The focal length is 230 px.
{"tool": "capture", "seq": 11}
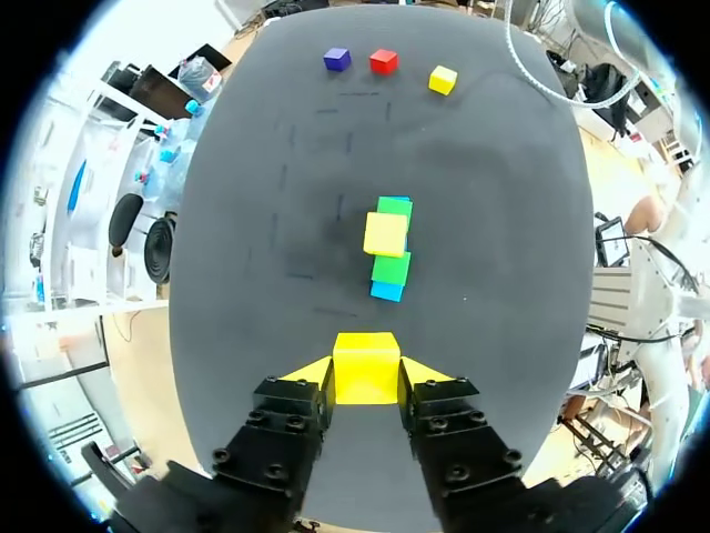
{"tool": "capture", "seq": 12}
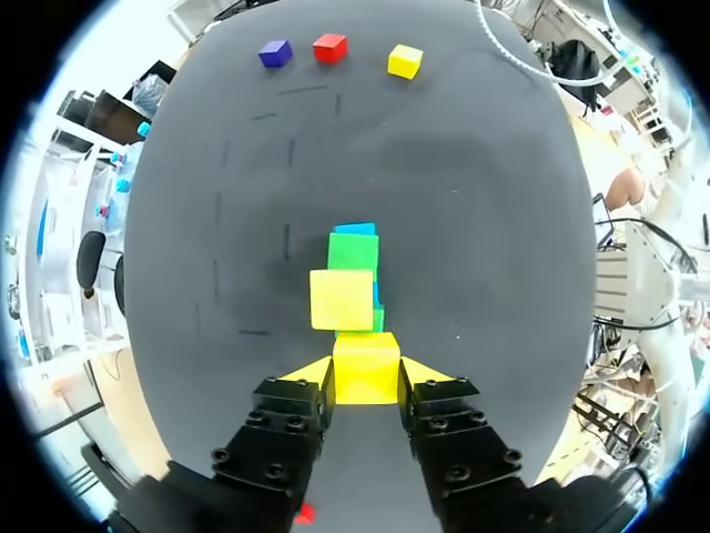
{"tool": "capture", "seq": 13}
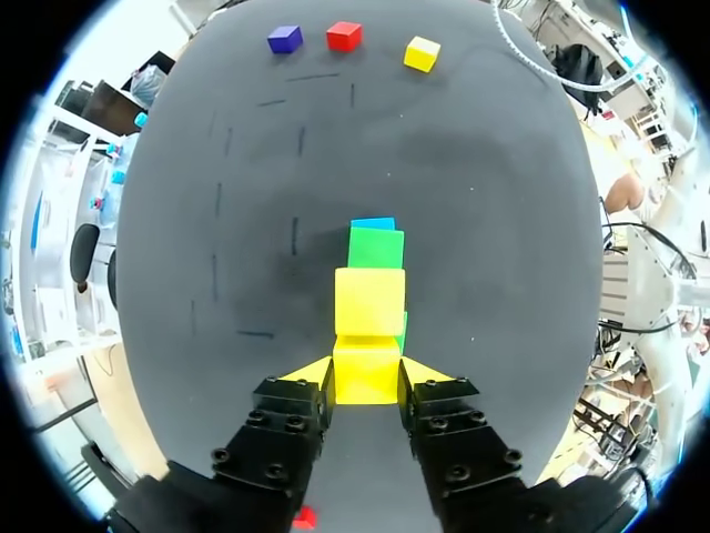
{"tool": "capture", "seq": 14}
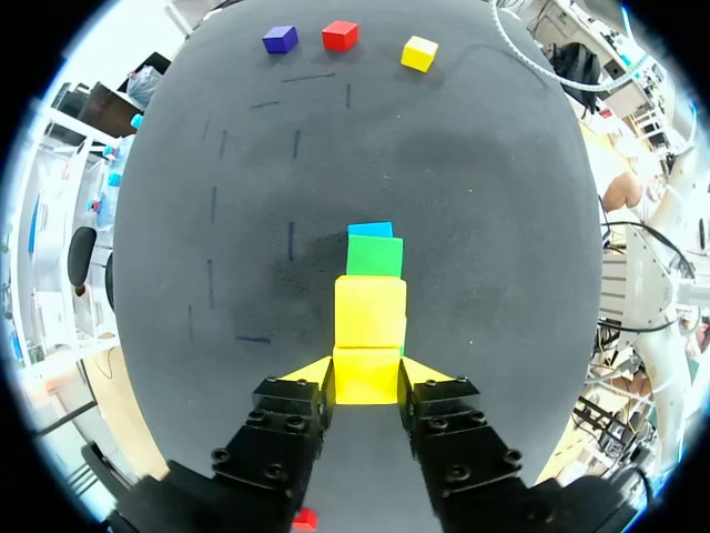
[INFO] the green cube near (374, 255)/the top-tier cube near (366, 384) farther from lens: the green cube
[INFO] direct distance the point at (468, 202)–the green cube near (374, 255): 11.8 cm
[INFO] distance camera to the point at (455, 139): 18.5 cm
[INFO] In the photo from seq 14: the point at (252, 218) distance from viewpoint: 18.4 cm
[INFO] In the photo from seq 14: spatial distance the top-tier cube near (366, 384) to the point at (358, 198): 14.1 cm
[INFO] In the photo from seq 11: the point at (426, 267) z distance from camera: 25.6 cm
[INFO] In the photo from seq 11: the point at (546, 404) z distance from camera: 23.1 cm
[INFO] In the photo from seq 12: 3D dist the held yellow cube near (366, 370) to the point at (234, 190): 21.4 cm
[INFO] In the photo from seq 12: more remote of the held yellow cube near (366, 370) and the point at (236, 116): the point at (236, 116)
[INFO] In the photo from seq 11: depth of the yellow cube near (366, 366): 10.9 cm
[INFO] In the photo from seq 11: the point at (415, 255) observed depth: 25.8 cm
